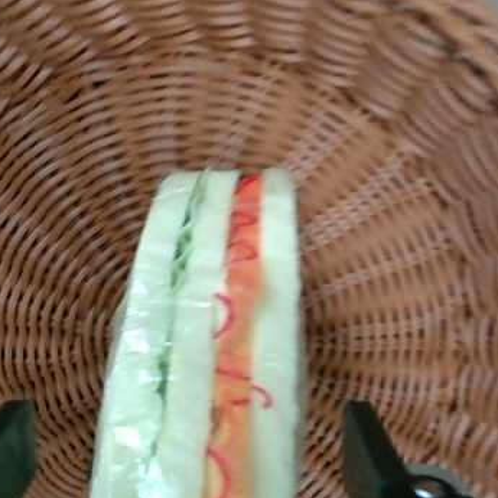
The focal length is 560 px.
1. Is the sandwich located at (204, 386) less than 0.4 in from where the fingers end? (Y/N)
N
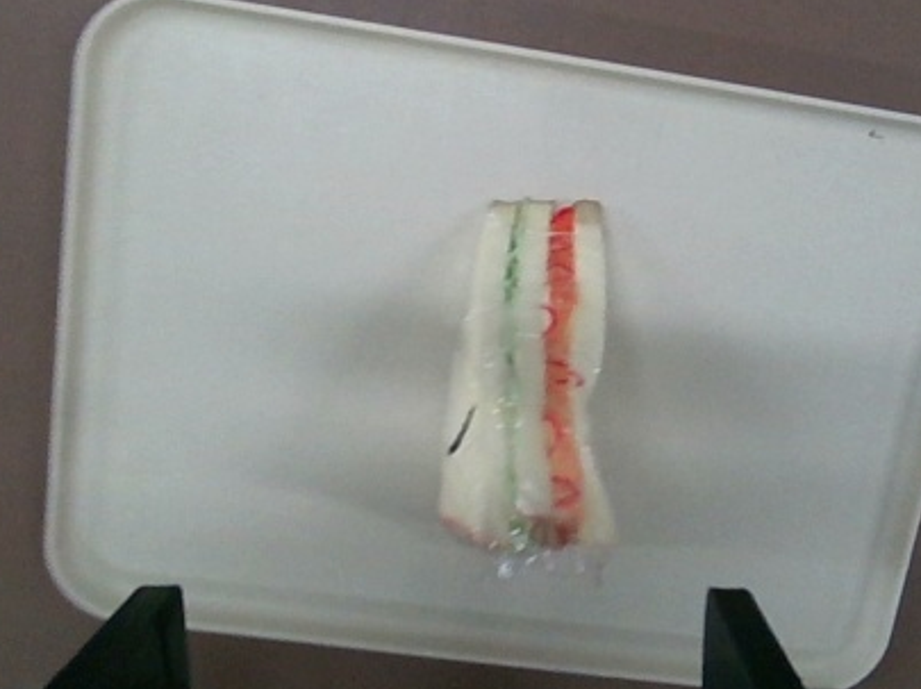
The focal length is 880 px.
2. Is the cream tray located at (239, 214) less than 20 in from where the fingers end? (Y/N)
Y
